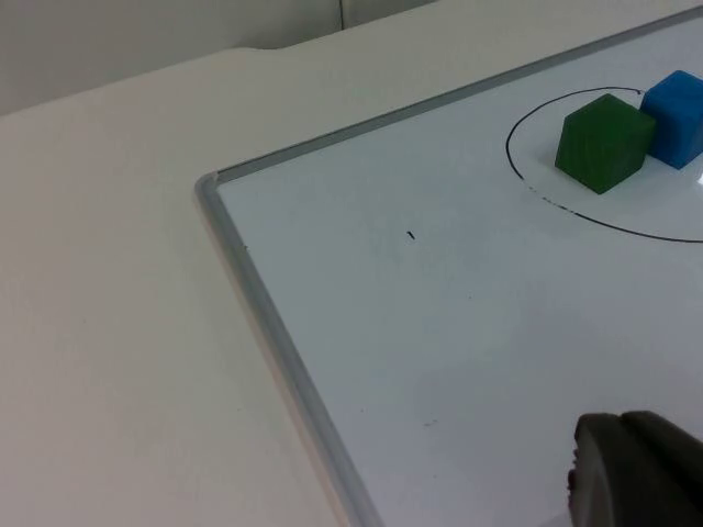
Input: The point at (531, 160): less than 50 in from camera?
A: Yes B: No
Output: A
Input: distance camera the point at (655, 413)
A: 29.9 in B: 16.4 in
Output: B
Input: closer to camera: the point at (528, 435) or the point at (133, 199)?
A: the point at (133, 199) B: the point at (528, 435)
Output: B
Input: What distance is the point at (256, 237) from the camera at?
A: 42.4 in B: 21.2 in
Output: B
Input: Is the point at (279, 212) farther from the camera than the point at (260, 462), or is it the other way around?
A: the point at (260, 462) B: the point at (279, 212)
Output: B
